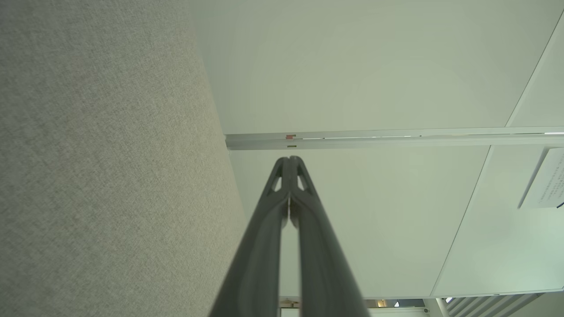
**Give the depth of the point at 328,127 relative to the camera.**
roughly 74.1 cm

**Give the depth of the point at 466,275 relative to the camera.**
roughly 103.3 cm

**Give the depth of the point at 447,30 relative to the camera.**
roughly 54.1 cm

**Give the depth of the point at 378,169 relative to the camera.**
roughly 80.2 cm

**Give the depth of the point at 204,117 relative to the camera.**
roughly 32.9 cm

